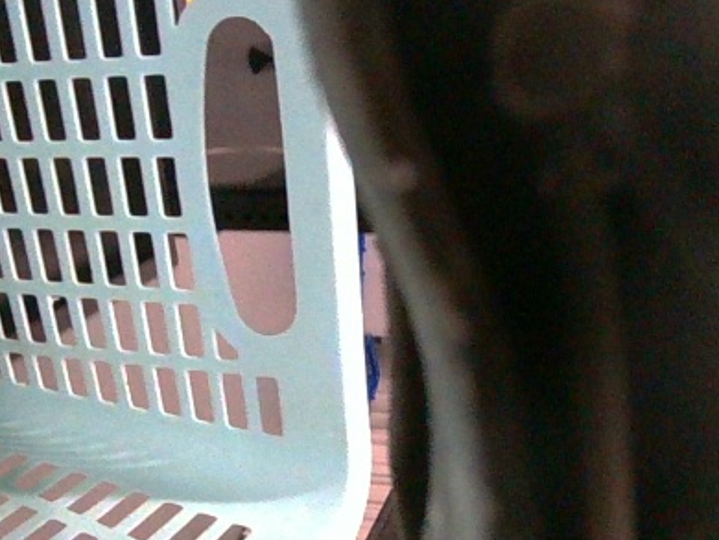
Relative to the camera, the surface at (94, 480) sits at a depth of 29.3 centimetres.
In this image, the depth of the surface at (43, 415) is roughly 33.1 centimetres.
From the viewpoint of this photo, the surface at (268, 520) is 26.7 centimetres away.
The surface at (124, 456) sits 30.6 centimetres from the camera.
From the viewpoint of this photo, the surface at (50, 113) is 28.9 centimetres away.
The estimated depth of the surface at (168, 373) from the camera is 30.7 centimetres.
